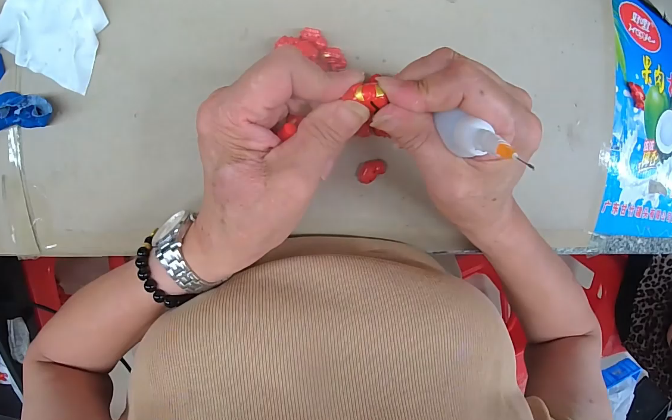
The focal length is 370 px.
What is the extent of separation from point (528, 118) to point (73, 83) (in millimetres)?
286

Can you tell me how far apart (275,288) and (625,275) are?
95.5 cm

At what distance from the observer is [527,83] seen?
0.897ft

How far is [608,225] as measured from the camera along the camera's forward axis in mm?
339

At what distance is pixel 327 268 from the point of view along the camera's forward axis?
22.0cm

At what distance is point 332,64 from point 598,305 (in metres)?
1.05

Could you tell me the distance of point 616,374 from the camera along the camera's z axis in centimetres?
146.9

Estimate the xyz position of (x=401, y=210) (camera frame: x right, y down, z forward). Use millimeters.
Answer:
(53, 0, 291)

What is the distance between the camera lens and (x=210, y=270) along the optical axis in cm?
18.8

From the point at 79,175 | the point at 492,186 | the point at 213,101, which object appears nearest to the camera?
the point at 213,101

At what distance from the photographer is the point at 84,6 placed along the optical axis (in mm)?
180

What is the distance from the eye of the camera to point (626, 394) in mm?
1404

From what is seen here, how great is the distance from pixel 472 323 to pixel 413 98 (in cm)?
13.4

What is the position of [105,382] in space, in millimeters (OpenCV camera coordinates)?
(-176, 128, 216)

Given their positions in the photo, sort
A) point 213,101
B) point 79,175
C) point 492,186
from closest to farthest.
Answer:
point 213,101 < point 492,186 < point 79,175

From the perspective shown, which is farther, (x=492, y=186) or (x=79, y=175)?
(x=79, y=175)

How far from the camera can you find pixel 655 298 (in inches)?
24.41

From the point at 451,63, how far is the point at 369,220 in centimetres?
15.3

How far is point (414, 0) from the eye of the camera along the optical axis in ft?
0.80

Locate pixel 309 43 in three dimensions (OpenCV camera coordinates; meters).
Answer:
(-0.016, -0.112, 0.229)

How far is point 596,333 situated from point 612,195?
0.504 ft

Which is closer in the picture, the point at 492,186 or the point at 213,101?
the point at 213,101
